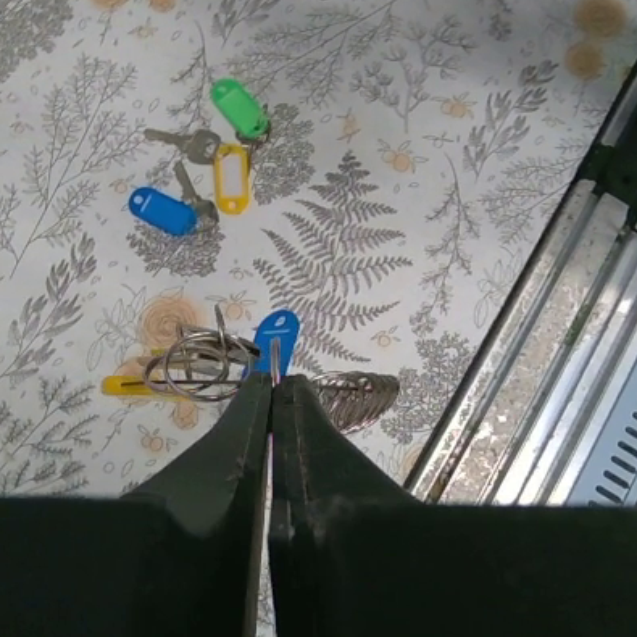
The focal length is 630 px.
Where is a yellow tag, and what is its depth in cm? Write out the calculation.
Pixel: (233, 157)
Endpoints: (232, 145), (232, 213)
Apparent span = 213 − 145 = 68 px
Real span ≈ 4.8 cm
Distance = focal length × real span / apparent span = 630 × 4.8 / 68 = 44.5 cm
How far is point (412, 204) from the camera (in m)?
0.428
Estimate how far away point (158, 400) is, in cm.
39.8
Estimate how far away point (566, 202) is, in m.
0.436
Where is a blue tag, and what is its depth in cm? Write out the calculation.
Pixel: (160, 210)
Endpoints: (131, 197), (196, 227)
Apparent span = √((196 − 131)² + (227 − 197)²) = 72 px
Real span ≈ 4.8 cm
Distance = focal length × real span / apparent span = 630 × 4.8 / 72 = 42.0 cm
